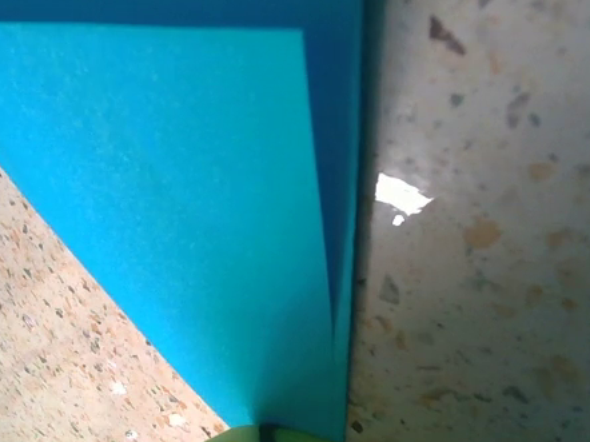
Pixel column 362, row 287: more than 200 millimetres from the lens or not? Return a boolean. False
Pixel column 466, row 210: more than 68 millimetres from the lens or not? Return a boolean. False
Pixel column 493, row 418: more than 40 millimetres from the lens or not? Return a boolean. True
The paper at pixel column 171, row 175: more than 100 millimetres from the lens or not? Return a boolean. False
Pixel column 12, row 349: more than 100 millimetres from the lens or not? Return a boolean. True
